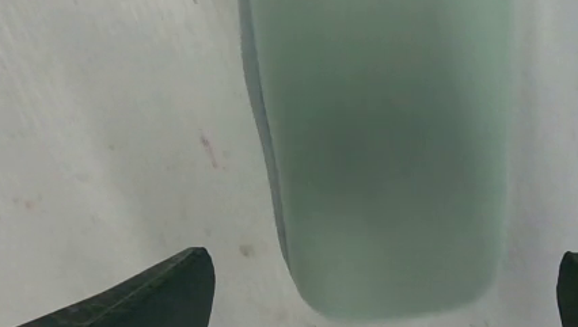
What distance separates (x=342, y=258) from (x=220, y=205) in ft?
0.230

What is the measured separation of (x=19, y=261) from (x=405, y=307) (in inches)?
5.93

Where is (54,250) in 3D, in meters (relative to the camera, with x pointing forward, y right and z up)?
(0.235, -0.085, -0.033)

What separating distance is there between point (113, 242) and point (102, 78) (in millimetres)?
62

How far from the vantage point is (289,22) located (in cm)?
14.1

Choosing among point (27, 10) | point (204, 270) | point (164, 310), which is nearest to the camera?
point (164, 310)

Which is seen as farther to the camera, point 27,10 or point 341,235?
point 27,10

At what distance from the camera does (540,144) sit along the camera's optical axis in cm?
19.7

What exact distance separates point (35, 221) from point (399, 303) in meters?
0.139

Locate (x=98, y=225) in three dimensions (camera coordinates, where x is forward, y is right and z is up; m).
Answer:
(0.229, -0.068, -0.023)

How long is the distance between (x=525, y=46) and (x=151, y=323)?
14.2 centimetres

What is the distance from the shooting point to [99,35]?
201 mm

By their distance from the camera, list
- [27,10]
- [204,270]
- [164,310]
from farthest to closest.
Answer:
[27,10], [204,270], [164,310]

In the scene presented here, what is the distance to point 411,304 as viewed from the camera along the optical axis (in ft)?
0.547

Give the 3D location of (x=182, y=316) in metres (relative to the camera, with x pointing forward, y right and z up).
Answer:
(0.132, -0.022, -0.033)

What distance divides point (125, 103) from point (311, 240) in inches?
3.35

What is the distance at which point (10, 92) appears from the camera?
0.212m

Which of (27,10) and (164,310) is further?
(27,10)

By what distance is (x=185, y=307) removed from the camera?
135 millimetres

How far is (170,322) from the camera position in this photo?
0.125 metres

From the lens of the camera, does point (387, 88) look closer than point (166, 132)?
Yes

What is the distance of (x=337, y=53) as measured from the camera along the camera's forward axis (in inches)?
5.53

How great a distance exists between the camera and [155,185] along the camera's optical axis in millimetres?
220
